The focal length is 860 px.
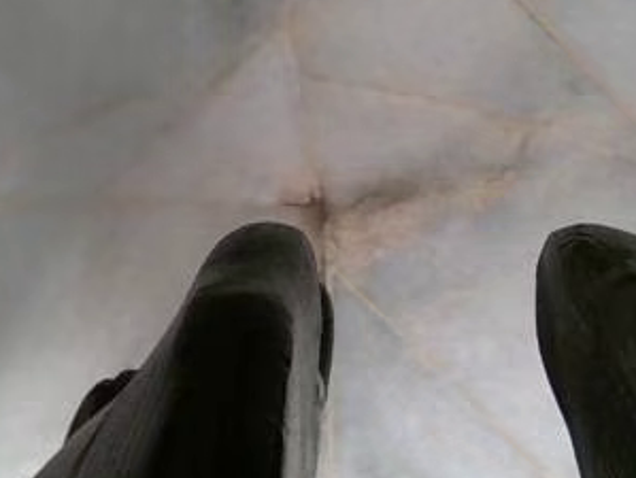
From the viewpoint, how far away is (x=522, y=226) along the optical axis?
64.2 centimetres

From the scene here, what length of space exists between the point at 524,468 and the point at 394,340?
132 mm

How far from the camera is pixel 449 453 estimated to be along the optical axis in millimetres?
642

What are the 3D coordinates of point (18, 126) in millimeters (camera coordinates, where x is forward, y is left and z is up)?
(654, 232, 87)

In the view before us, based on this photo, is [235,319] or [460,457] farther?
[460,457]

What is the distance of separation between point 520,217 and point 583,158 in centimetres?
6.6

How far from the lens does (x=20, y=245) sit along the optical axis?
0.65m

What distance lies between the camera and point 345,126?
0.65 metres

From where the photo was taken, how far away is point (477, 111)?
64.4 cm

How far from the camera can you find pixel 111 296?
654mm

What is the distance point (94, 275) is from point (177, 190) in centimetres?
9.1

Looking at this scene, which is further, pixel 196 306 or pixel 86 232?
pixel 86 232

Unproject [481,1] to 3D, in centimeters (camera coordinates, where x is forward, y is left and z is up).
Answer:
(64.4, -12.4, 18.1)

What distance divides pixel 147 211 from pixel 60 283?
0.09 meters

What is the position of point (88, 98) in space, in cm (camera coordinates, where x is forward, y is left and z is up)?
(65.3, 17.8, 10.8)

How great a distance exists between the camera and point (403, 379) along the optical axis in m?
0.64

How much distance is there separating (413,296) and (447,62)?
0.18m

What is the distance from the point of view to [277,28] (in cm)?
64.9

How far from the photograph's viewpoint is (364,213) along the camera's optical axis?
64.6cm

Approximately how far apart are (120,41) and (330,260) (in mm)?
234
